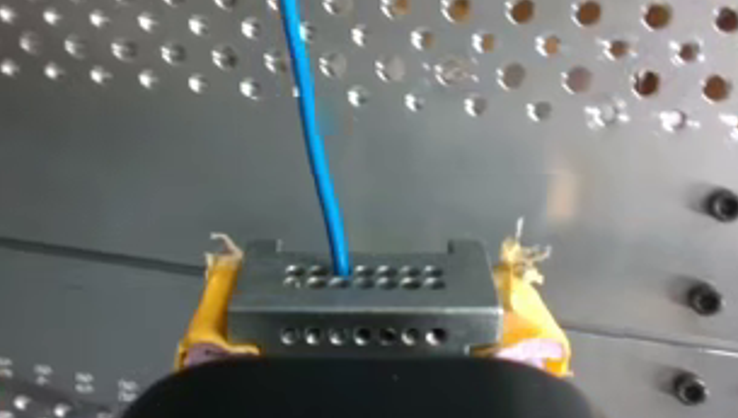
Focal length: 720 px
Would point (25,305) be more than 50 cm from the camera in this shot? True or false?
false
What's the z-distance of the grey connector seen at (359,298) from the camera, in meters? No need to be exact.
0.11 m
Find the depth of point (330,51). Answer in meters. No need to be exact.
0.25 m
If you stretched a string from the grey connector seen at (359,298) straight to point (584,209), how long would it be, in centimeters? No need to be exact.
14 cm
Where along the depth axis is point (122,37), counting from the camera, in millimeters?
268 mm
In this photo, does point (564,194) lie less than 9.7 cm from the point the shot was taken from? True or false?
false
